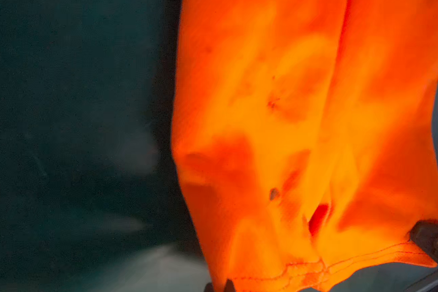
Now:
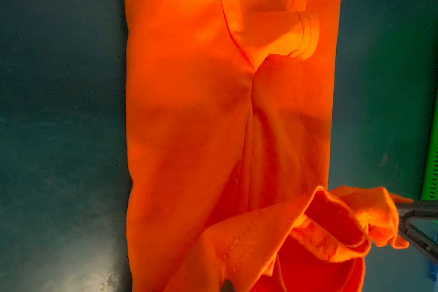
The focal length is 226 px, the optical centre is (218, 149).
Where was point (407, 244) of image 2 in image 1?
moved
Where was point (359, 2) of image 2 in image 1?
out of view
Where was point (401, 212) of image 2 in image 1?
moved
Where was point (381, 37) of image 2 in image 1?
out of view
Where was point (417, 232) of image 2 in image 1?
moved
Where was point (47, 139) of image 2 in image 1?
out of view
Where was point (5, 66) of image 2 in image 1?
out of view
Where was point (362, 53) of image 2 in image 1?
out of view
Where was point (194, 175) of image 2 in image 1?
out of view
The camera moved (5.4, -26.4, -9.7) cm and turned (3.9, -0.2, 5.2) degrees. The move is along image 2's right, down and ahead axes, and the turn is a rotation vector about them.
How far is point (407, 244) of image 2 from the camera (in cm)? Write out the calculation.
In image 1: it moved, so can't triangulate
Depth ≈ 16.7 cm
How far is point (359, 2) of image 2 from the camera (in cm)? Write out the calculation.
In image 1: out of view, so can't triangulate
Depth ≈ 26.1 cm
